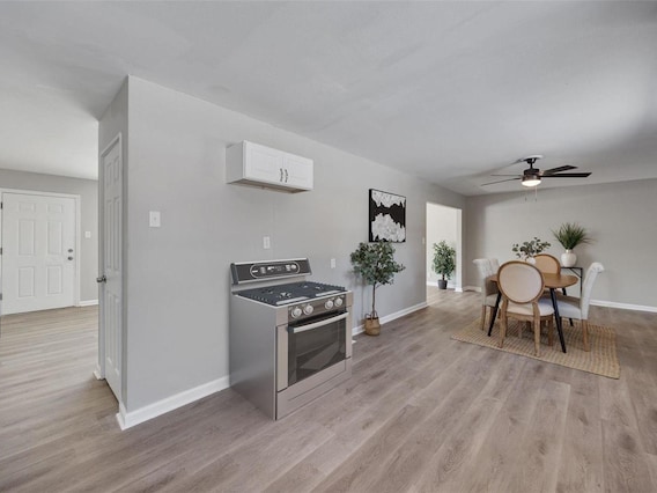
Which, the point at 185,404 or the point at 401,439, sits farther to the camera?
the point at 185,404

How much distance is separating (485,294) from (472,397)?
210 centimetres

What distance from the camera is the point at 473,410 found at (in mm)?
2243

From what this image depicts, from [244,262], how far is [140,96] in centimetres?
145

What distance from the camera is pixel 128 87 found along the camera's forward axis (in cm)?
200

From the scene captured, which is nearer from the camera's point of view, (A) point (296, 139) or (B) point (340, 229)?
(A) point (296, 139)

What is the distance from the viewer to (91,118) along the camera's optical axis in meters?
2.69

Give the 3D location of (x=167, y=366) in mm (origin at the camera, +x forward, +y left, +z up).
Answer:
(2193, 1201, -890)

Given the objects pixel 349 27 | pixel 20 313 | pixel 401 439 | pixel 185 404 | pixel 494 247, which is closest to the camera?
pixel 349 27

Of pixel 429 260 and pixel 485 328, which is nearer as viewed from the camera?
pixel 485 328

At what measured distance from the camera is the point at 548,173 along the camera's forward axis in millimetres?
4028

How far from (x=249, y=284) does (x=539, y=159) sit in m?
4.05

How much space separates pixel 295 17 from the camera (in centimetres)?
150

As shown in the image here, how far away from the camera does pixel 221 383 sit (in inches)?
98.4

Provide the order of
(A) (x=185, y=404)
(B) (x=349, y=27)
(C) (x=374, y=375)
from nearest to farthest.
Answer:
1. (B) (x=349, y=27)
2. (A) (x=185, y=404)
3. (C) (x=374, y=375)

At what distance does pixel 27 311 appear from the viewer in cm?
476

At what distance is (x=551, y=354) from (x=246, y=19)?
412 cm

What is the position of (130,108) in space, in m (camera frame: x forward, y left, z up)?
(2.02, 1.36, 0.95)

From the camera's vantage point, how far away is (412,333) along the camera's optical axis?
4.00 metres

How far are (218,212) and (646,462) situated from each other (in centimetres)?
321

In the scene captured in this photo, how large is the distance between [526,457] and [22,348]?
4.82 metres

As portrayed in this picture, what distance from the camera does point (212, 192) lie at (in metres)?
2.45

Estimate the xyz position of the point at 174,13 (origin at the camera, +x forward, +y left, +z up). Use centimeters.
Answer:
(146, 77, 115)
